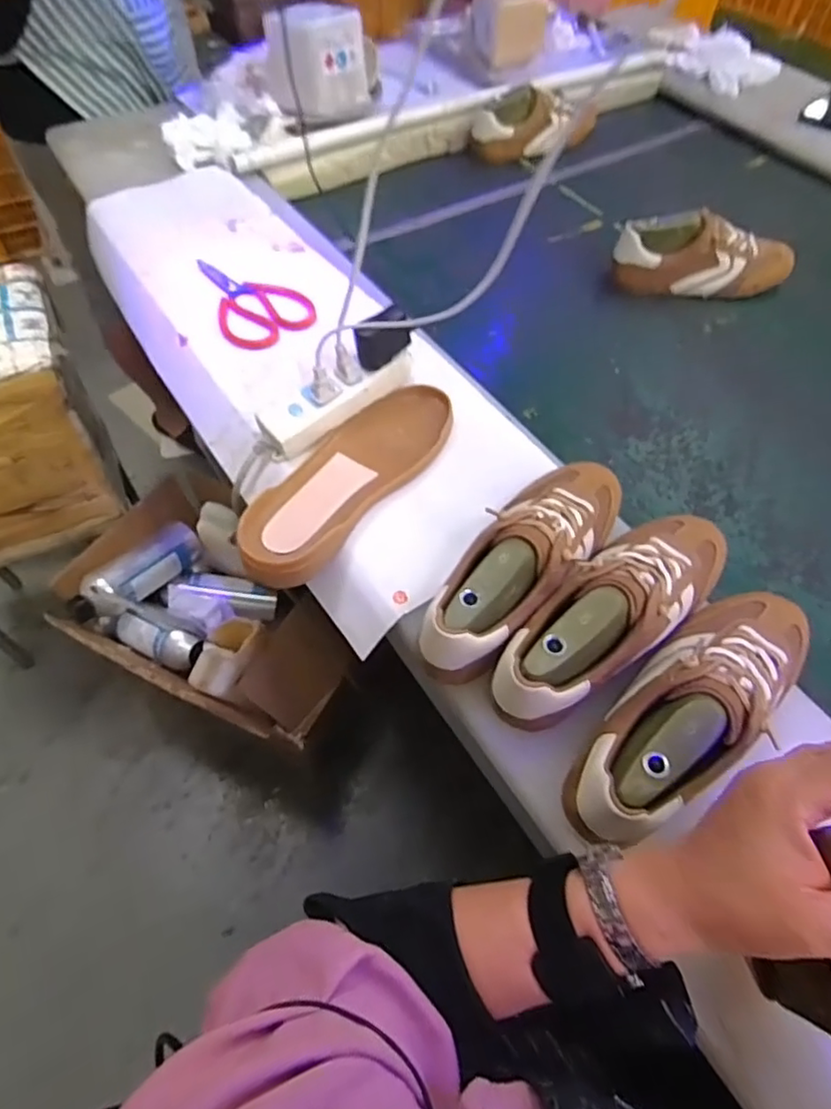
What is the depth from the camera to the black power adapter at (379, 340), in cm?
60.6
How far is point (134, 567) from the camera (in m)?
1.050
